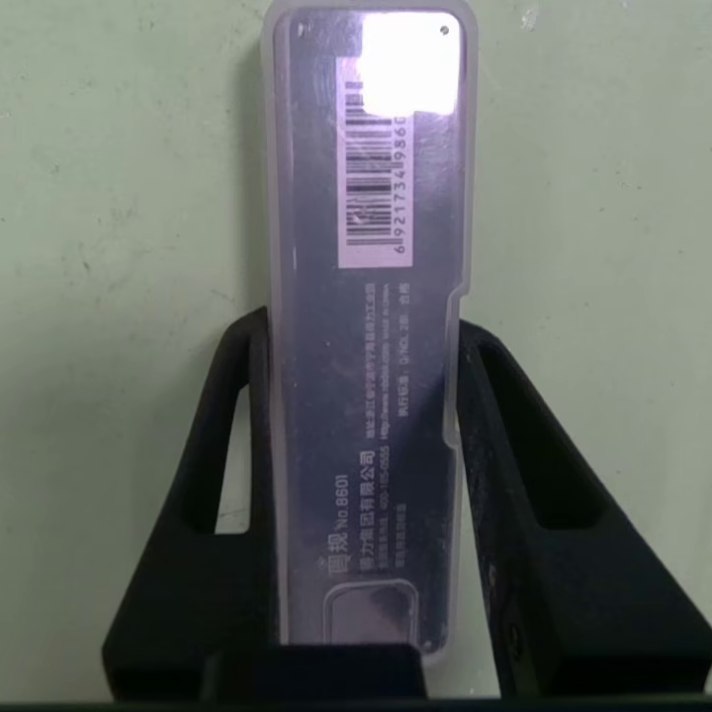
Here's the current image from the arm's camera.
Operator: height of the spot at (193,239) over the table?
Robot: 0 mm
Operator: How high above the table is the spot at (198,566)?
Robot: 43 mm
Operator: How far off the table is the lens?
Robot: 127 mm
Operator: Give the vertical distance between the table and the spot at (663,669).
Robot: 61 mm
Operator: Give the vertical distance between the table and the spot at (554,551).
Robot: 45 mm
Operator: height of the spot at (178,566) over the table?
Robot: 43 mm
